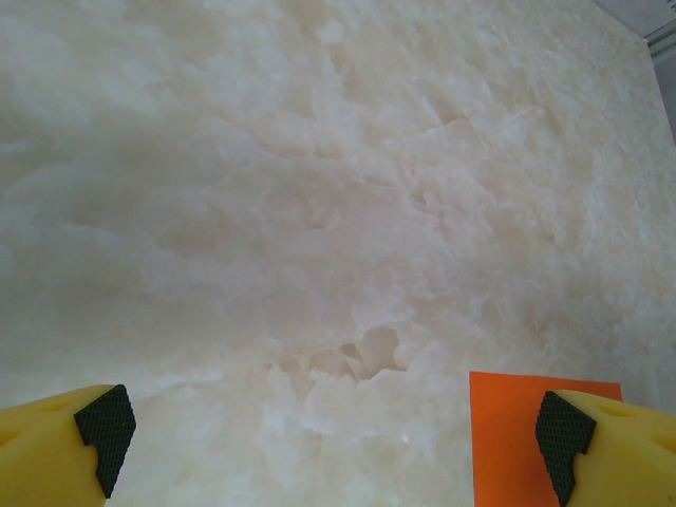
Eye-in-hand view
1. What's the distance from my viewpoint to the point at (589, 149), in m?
0.44 m.
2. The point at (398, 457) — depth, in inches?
9 in.
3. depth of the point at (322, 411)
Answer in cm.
21 cm.
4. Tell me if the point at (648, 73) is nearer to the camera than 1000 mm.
Yes.
